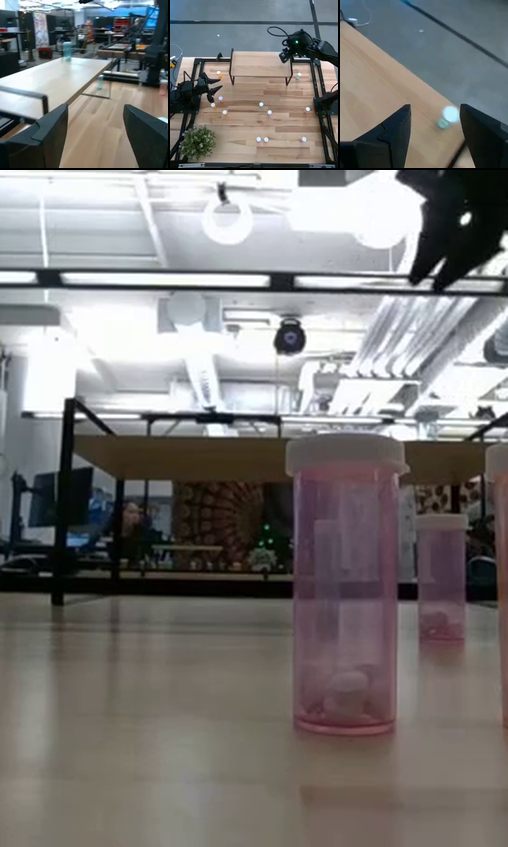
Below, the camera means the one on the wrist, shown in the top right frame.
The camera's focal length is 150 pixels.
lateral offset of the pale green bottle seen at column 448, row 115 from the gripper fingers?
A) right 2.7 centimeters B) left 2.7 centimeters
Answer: A) right 2.7 centimeters
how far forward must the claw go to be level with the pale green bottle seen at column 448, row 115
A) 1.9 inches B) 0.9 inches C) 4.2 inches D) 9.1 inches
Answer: C) 4.2 inches
